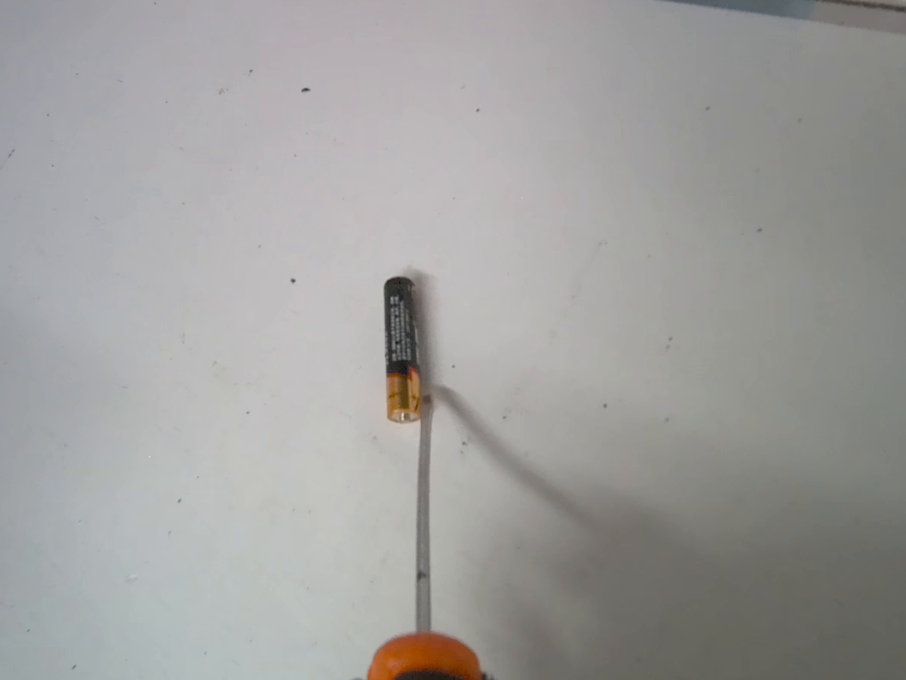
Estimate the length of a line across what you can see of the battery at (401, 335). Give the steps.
Real span ≈ 4.7 cm
Edges: (399, 276), (405, 422)
Apparent span = sqrt((405 - 399)^2 + (422 - 276)^2) = 146 px
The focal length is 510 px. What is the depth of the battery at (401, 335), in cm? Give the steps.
Distance = focal length * real span / apparent span = 510 * 4.7 / 146 = 16.4 cm
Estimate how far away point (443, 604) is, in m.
0.13
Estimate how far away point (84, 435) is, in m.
0.18
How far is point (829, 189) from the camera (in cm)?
14.7
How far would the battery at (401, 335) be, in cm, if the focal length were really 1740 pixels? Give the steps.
Distance = focal length * real span / apparent span = 1740 * 4.7 / 146 = 56.0 cm
